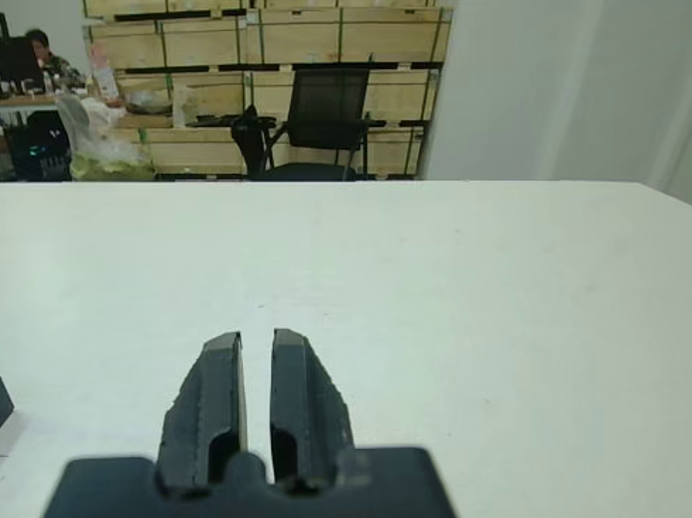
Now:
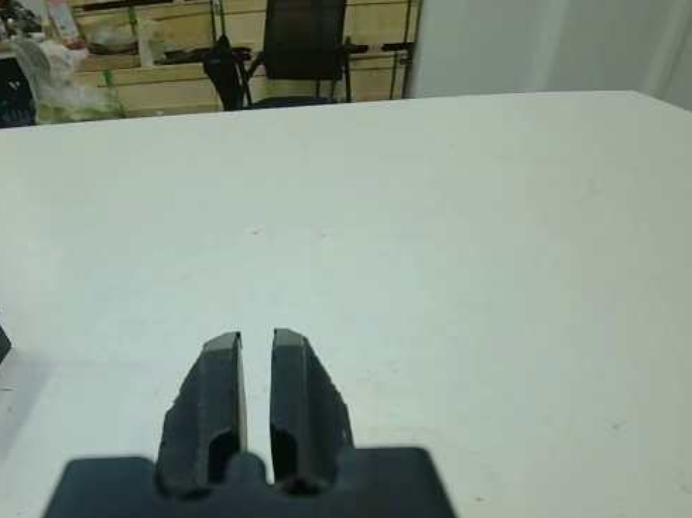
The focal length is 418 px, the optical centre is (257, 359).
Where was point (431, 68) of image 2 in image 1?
[443, 148]
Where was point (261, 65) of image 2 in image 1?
[285, 133]
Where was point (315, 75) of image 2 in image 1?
[335, 145]
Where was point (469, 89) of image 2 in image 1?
[482, 165]
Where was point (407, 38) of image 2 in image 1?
[423, 116]
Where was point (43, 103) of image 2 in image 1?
[79, 154]
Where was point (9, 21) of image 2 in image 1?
[55, 77]
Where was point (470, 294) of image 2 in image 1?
[471, 387]
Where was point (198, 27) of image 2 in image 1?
[229, 96]
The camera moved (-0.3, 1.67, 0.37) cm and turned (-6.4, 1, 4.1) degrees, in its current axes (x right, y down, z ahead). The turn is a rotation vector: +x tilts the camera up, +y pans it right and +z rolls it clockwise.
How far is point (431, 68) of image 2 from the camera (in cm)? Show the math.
Match in image 1: (443, 148)
Lens distortion: small
Without the rotation = (443, 148) rotated by (6.4, -1, -4.1) degrees = (428, 74)
Parallax in y = 74 − 68 = 6 px, too small to triangulate
Depth ≈ 241.1 cm
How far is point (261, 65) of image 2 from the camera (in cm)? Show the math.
Match in image 1: (285, 133)
Lens distortion: small
Without the rotation = (285, 133) rotated by (6.4, -1, -4.1) degrees = (260, 67)
Parallax in y = 67 − 65 = 2 px, too small to triangulate
Depth ≈ 244.4 cm
